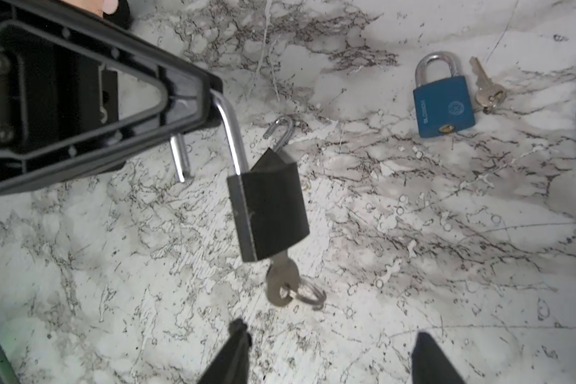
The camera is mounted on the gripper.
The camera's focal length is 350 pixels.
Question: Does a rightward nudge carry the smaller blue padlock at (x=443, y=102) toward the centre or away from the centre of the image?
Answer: away from the centre

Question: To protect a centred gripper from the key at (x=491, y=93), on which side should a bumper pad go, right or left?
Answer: right

